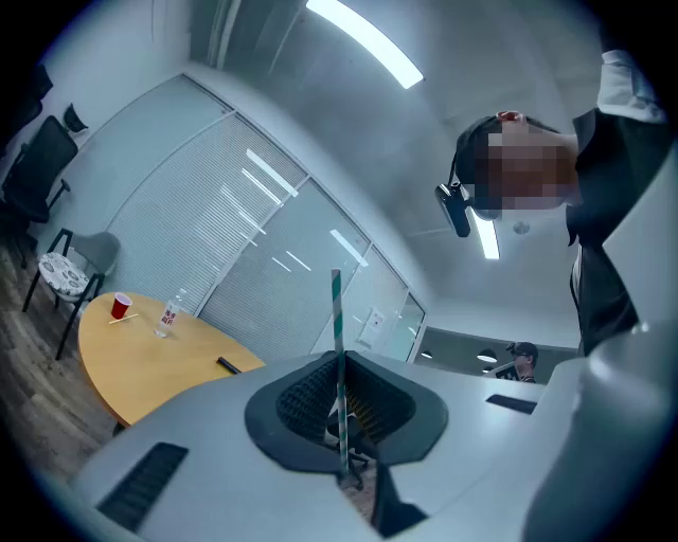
(1) how far the surface at (385, 202) from the surface at (367, 166)
(Unit: feet)
Solution: 1.9 ft
(2) I'd like the distance from the camera to the surface at (367, 166). (Unit: feet)
Solution: 6.7 ft
(3) Quick one: depth of the surface at (427, 147), in feet?
Solution: 5.3 ft
(4) camera to the surface at (304, 285) distance pls
(Unit: feet)
Solution: 5.0 ft
(5) Which one's further back, the surface at (271, 328) or the surface at (385, 202)?
Solution: The surface at (385, 202)
(6) Let me know the depth of the surface at (386, 313). (Unit: feet)
Solution: 7.1 ft
(7) the depth at the surface at (428, 311), in feet?
Solution: 9.3 ft
